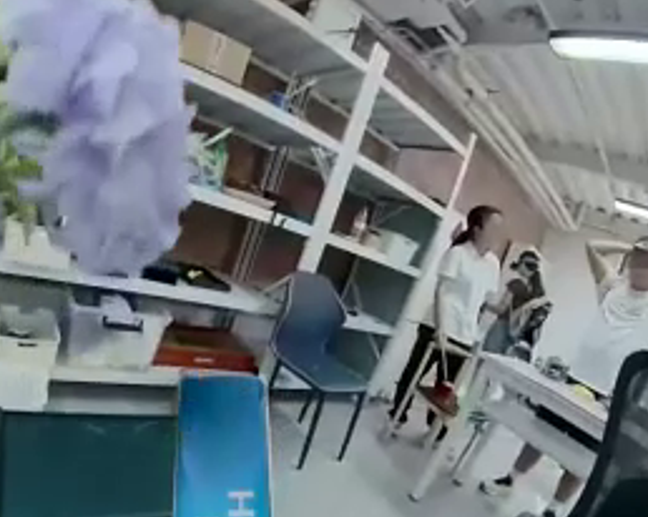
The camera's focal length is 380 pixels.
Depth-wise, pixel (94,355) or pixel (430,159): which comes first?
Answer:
Pixel (94,355)
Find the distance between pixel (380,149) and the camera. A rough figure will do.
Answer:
About 2.9 m
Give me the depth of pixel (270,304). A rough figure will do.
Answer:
About 1.9 m
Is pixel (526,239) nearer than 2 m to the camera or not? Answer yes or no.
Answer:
No
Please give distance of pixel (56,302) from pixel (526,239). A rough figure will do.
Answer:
About 5.5 m
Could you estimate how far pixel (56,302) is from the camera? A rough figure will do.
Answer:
About 1.4 m
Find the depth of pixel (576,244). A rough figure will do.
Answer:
About 5.3 m
